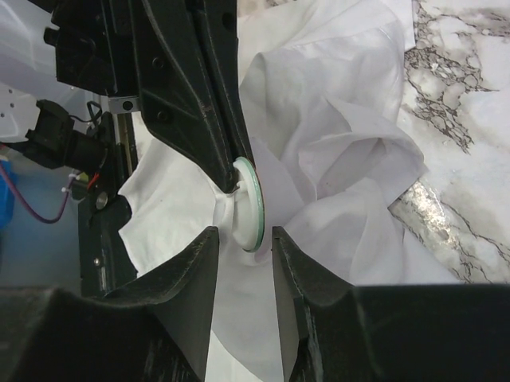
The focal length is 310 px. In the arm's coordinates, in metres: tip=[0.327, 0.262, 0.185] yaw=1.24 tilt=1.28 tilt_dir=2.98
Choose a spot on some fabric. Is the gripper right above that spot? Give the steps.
Fabric: pixel (324, 183)
Spot straight below the gripper: (244, 234)
Error right in the image: about 0.012 m
Error up in the image: about 0.056 m
Image right, in the arm's axes = (cos(yaw), sin(yaw)) = (cos(1.24), sin(1.24)) = (0.325, 0.946)
Image up, in the arm's axes = (-sin(yaw), cos(yaw)) = (-0.946, 0.325)
Move = error right * image right + error up * image up = 0.012 * (0.325, 0.946) + 0.056 * (-0.946, 0.325) = (-0.049, 0.030) m
Target = tip + move = (0.327, 0.262) + (-0.049, 0.030) = (0.278, 0.292) m
Length of the move = sqrt((-0.049)^2 + 0.030^2) = 0.057 m
Lined up (within 0.02 m)? 0.057 >= 0.02, so no
